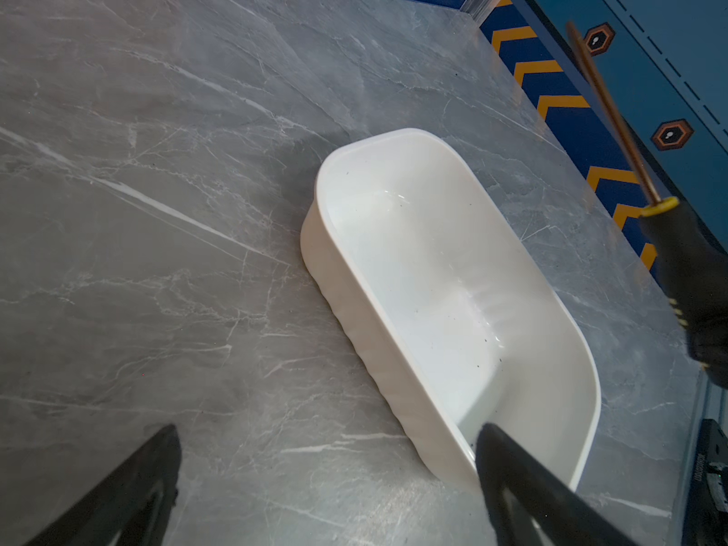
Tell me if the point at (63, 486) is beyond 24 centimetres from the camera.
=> No.
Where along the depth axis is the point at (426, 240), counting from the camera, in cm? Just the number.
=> 31
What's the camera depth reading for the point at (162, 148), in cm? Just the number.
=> 21
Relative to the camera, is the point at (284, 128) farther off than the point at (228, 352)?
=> Yes.
